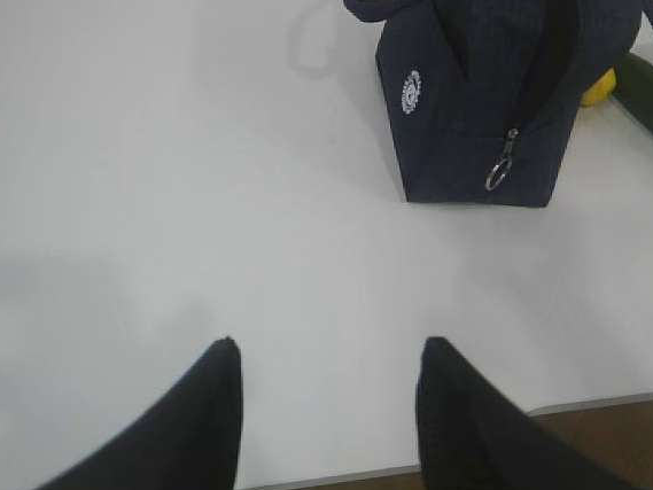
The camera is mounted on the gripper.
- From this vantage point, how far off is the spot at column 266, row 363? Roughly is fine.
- The depth is 38 centimetres.
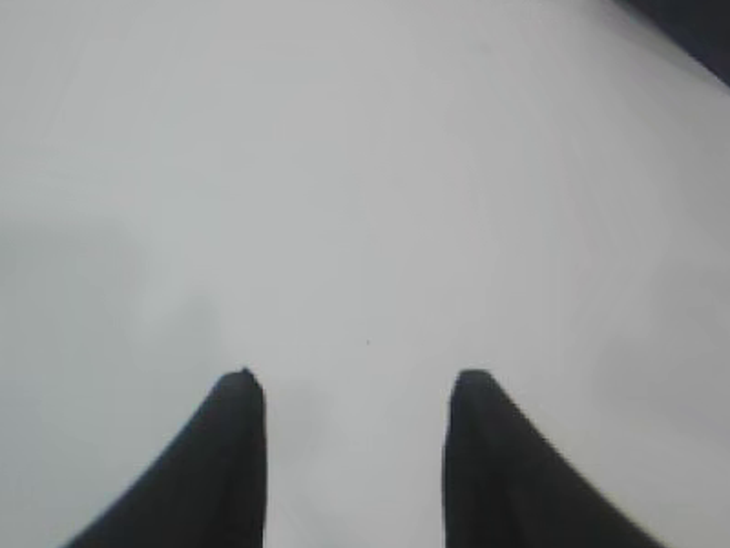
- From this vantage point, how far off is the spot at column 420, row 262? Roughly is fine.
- The depth is 43 centimetres.
